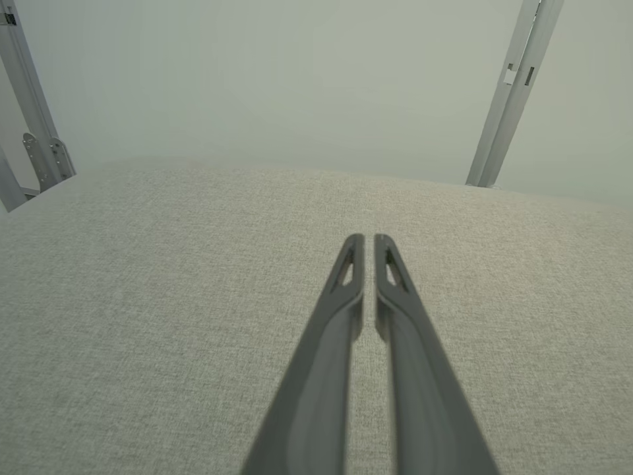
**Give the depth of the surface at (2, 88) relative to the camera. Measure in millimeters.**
About 752 millimeters.

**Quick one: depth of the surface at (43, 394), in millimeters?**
About 187 millimeters.

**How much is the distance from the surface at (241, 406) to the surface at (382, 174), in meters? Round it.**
About 0.64 meters.

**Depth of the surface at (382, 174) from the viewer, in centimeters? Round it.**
About 74 centimeters.

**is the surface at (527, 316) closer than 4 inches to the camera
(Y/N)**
N.

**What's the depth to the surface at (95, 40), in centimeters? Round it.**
About 67 centimeters.

